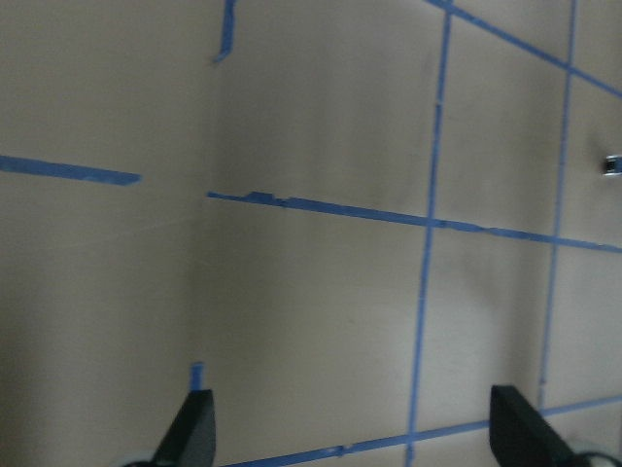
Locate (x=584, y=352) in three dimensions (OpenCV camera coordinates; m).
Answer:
(0.404, 0.182, 0.689)

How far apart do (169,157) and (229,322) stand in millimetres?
144

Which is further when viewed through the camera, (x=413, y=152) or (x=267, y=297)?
(x=413, y=152)

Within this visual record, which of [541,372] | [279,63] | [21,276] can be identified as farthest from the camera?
[541,372]

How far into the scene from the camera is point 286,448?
1.388 feet

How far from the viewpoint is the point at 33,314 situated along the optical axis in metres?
0.310

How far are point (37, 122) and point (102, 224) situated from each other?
0.079 metres

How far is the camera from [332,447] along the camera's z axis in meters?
0.452

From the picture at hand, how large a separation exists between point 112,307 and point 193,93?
174 mm

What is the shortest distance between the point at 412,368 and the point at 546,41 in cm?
43.8

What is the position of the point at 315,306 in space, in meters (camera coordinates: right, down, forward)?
(-0.003, 0.070, 0.430)

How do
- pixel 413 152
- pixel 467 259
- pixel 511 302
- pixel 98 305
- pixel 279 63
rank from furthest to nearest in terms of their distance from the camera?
pixel 511 302 → pixel 467 259 → pixel 413 152 → pixel 279 63 → pixel 98 305

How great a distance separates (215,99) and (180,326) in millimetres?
183

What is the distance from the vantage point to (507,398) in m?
0.127

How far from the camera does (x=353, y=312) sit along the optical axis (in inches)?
17.87

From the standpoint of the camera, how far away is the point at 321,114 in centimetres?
41.7

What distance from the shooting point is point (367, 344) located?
466mm

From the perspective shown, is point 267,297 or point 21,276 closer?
point 21,276

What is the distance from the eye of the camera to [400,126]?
466 millimetres

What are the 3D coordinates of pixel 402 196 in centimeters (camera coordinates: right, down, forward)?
(8.8, -3.9, 47.5)

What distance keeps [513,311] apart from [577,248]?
16.1 centimetres

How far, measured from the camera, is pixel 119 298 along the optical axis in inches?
13.32
